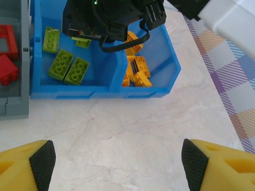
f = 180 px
Q: What is the distance that the fingertips are from the grey bin at x=0, y=105? In centimetres, please. Digits only.
A: 24.2
Q: Check whether the blue bin at x=106, y=91 sits less than 20 cm away from the jaw tips. True or false?
A: false
